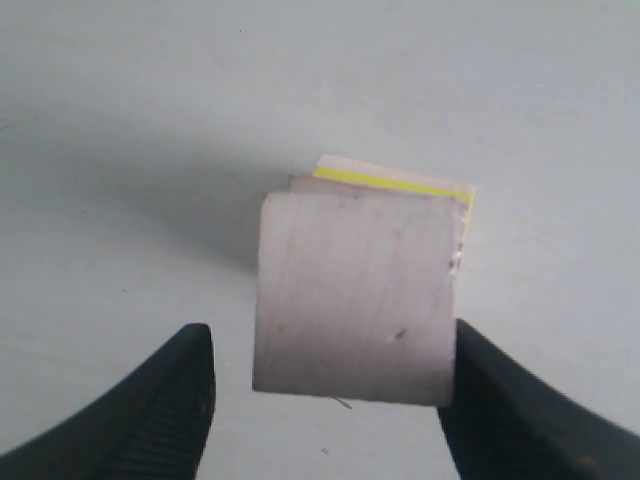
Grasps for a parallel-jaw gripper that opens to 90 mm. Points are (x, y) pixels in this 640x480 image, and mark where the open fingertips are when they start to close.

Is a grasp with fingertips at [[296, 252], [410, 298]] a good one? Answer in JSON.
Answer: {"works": false, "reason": "too_narrow"}

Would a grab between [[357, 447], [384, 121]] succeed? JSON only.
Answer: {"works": true}

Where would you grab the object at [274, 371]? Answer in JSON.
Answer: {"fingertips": [[242, 269], [490, 293]]}

